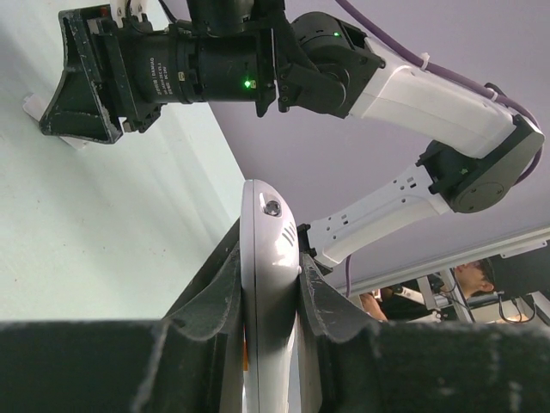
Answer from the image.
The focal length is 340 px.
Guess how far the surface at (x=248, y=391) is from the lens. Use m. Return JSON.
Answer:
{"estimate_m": 0.111}
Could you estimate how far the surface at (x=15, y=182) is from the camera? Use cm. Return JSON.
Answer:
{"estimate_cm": 26.8}
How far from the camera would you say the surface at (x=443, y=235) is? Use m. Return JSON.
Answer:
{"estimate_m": 0.814}
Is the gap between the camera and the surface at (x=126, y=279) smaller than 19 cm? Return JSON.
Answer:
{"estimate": false}
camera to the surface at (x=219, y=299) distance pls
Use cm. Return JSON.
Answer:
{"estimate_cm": 9.1}
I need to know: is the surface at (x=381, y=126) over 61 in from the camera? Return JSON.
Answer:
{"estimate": false}
